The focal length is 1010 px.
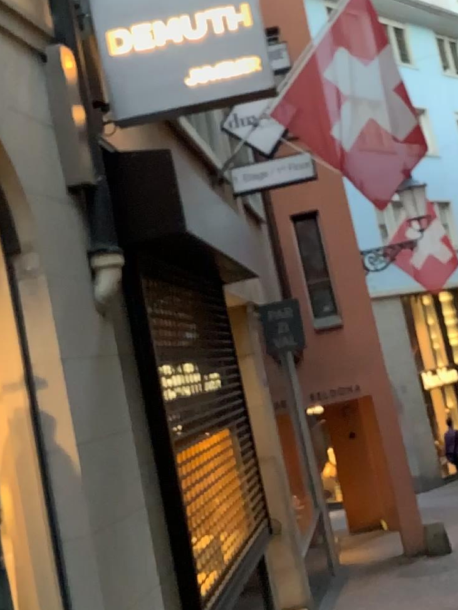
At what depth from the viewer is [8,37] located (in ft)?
12.8

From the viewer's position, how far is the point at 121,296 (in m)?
4.42

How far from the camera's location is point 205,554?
500 centimetres

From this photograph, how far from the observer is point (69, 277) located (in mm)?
4093

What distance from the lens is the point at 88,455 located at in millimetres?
3884

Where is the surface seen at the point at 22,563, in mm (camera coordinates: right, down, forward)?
(-710, 892, 3641)

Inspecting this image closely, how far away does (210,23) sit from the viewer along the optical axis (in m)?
4.79

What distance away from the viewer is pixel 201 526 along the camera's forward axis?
16.4ft

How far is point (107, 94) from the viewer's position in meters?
4.78

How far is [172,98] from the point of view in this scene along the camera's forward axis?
4.84 m
